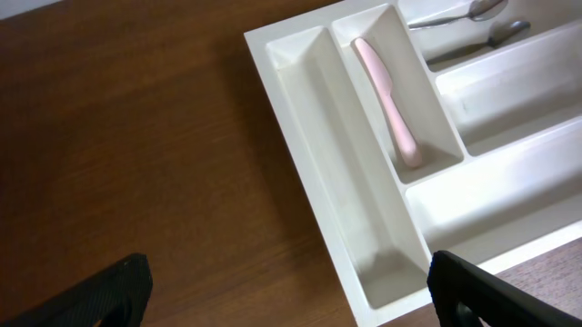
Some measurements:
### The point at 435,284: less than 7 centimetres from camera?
No.

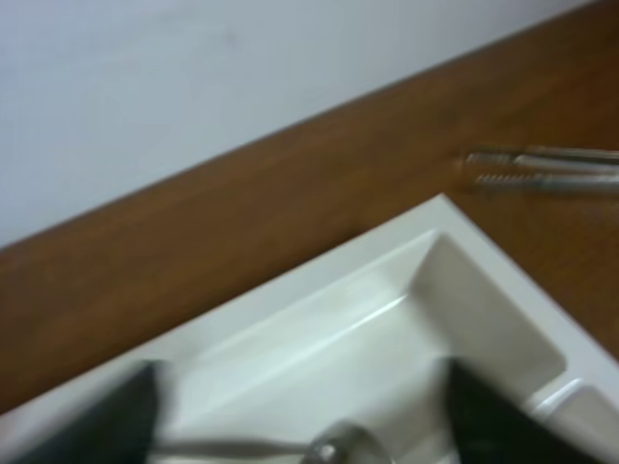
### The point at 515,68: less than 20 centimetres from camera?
No.

